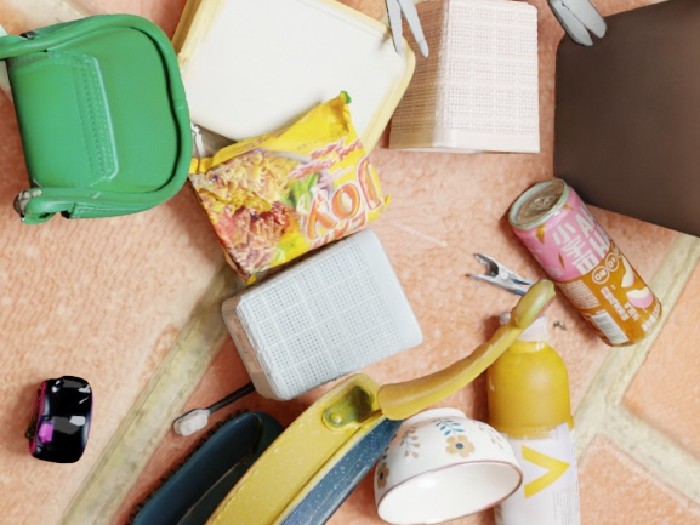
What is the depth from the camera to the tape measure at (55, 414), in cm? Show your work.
Opposite edges: (60, 376), (60, 463)
Real size across the line of sight ≈ 5.9 cm
Size in pixels = 463 − 376 = 87 px
Focal length ≈ 1110 px
Depth = focal length × real size / size in pixels = 1110 × 5.9 / 87 = 75.3 cm
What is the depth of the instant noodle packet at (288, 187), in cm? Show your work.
Opposite edges: (211, 226), (368, 155)
Real size across the line of sight ≈ 12.1 cm
Size in pixels = √((368 − 211)² + (226 − 155)²) = 172 px
Depth = focal length × real size / size in pixels = 1110 × 12.1 / 172 = 78.1 cm
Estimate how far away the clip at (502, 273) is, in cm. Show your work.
Opposite edges: (477, 261), (533, 281)
Real size across the line of sight ≈ 4.8 cm
Size in pixels = √((533 − 477)² + (281 − 261)²) = 59 px
Depth = focal length × real size / size in pixels = 1110 × 4.8 / 59 = 90.3 cm
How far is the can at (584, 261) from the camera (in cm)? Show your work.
Opposite edges: (527, 188), (642, 339)
Real size across the line of sight ≈ 15.4 cm
Size in pixels = √((642 − 527)² + (339 − 188)²) = 190 px
Depth = focal length × real size / size in pixels = 1110 × 15.4 / 190 = 90.0 cm
